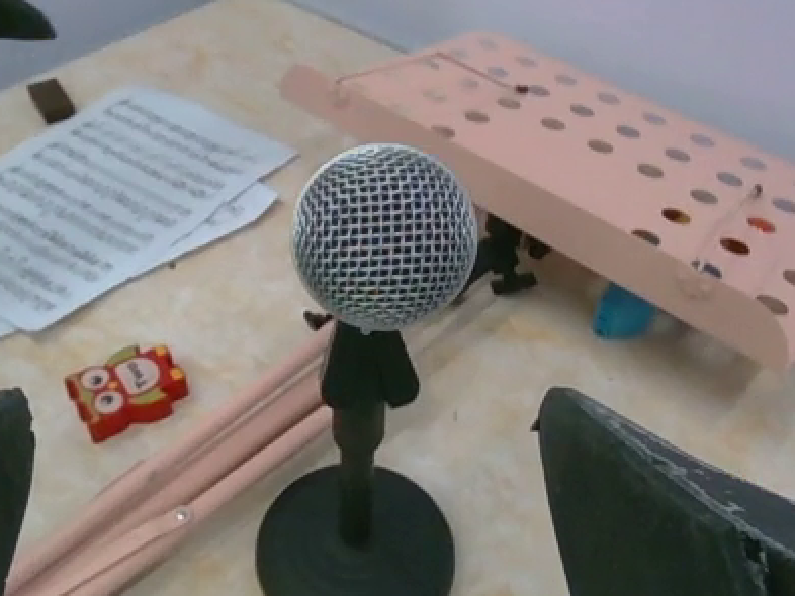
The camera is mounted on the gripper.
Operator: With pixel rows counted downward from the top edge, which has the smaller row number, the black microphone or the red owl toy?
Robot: The red owl toy
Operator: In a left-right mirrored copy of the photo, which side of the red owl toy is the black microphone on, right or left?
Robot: Left
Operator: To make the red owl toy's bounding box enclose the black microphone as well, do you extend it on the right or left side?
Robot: Right
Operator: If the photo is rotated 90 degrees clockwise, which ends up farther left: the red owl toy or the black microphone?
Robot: The black microphone
